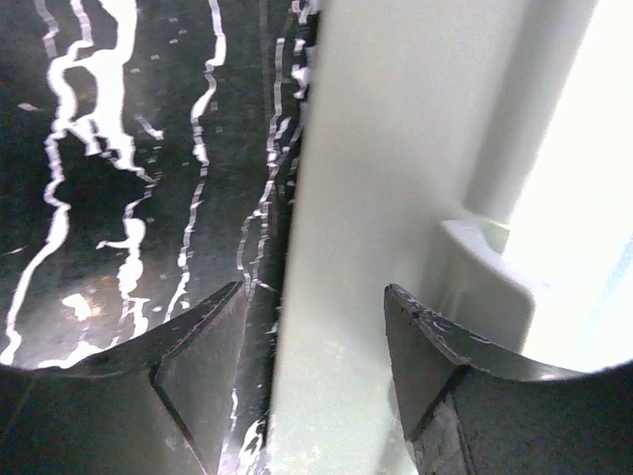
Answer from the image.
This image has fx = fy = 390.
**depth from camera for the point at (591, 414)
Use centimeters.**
It's about 4.0 centimeters away.

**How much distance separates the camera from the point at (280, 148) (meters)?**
It's roughly 0.187 meters from the lens.

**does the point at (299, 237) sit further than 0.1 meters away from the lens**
yes

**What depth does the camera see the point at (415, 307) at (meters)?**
The point at (415, 307) sits about 0.113 meters away.

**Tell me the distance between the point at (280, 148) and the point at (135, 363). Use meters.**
Around 0.135 meters.

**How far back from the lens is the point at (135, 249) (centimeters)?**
Close to 13.8 centimeters.

